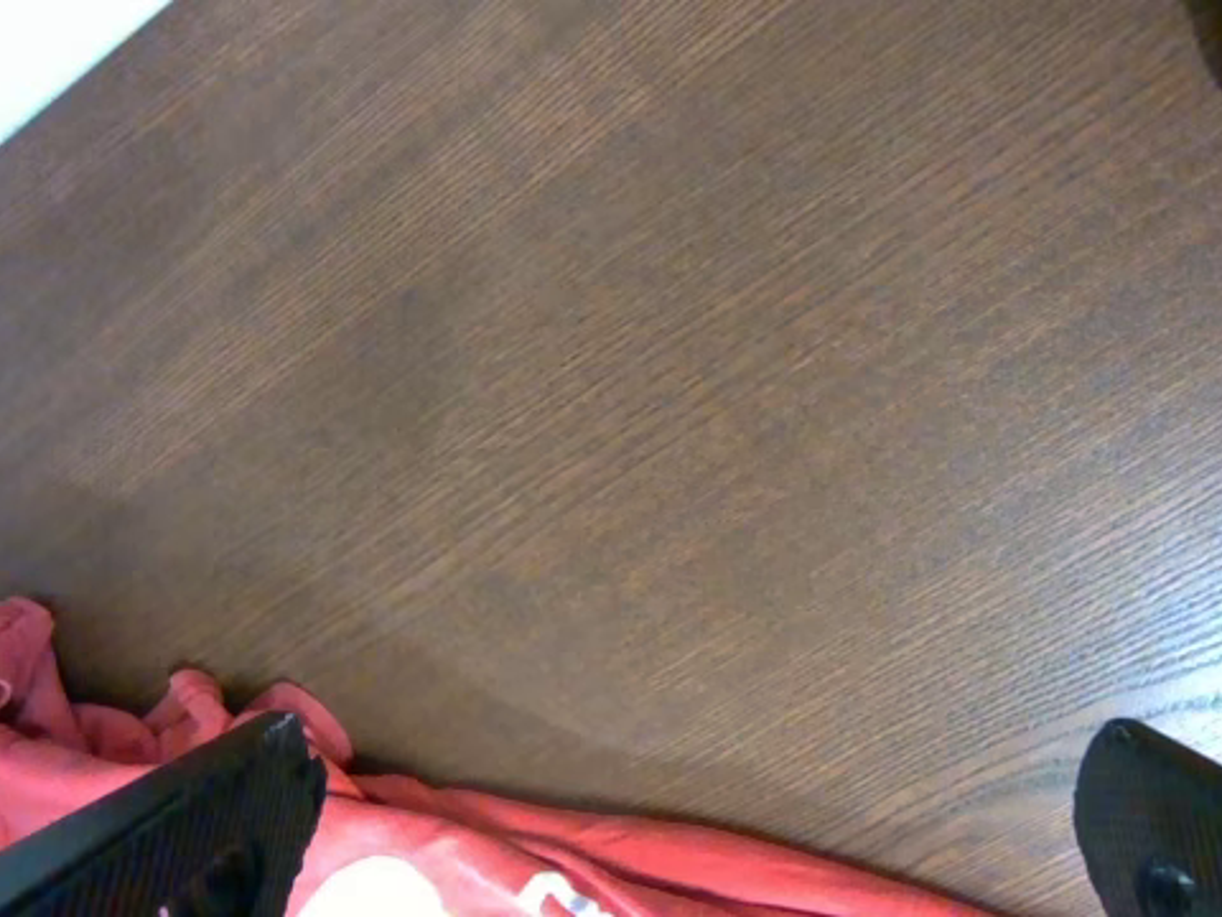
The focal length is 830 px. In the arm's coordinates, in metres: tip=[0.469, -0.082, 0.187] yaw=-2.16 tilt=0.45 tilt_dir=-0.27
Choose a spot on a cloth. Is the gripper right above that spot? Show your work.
Cloth: at (8, 752)
Spot straight below the gripper: (781, 557)
Offset right in the picture ≈ -0.265 m
Offset up in the picture ≈ -0.071 m
Picture right, in the arm's axes = (cos(yaw), sin(yaw)) = (cos(-2.16), sin(-2.16)) = (-0.556, -0.831)
Picture up, in the arm's axes = (-sin(yaw), cos(yaw)) = (0.831, -0.556)
Move = offset right × picture right + offset up × picture up = -0.265 × (-0.556, -0.831) + (-0.071) × (0.831, -0.556) = (0.088, 0.260) m
Goal = tip + move = (0.469, -0.082) + (0.088, 0.260) = (0.557, 0.178) m
Distance to move = √(0.088² + 0.260²) = 0.274 m
Lined up (within 0.02 m)? 0.274 ≥ 0.02, so no
